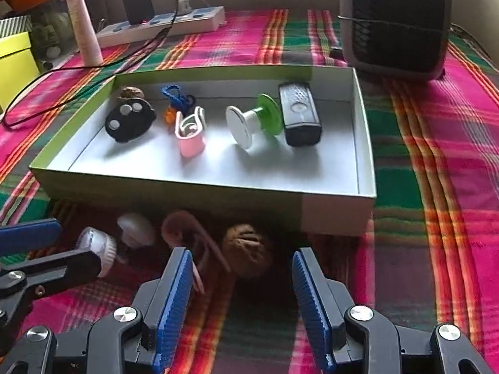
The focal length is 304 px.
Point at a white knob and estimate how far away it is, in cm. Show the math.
Pixel: (136, 229)
Endpoints: (133, 212), (141, 248)
Apparent span = sqrt((141 - 133)^2 + (248 - 212)^2) = 37 px
Actual span: about 2.1 cm
Distance from the camera = focal length * actual span / apparent span = 304 * 2.1 / 37 = 17.3 cm
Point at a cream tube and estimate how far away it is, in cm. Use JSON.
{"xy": [84, 26], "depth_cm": 38.1}
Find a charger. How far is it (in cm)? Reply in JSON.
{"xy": [138, 6], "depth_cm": 46.0}
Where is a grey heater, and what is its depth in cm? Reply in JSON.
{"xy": [395, 17], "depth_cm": 23.3}
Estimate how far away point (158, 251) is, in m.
0.177
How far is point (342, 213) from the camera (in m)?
0.151
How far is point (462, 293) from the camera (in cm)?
12.7
